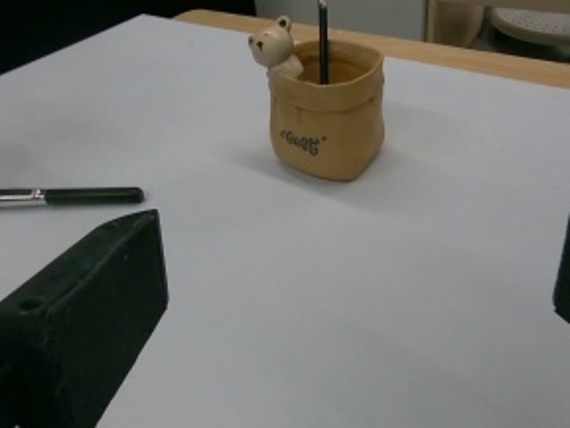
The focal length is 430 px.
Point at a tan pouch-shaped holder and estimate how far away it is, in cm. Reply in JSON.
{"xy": [326, 117], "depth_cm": 27.1}
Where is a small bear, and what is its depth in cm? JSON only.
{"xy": [271, 44], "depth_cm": 26.3}
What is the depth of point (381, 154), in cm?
32.8
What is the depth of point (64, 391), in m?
0.06
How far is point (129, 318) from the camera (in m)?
0.08
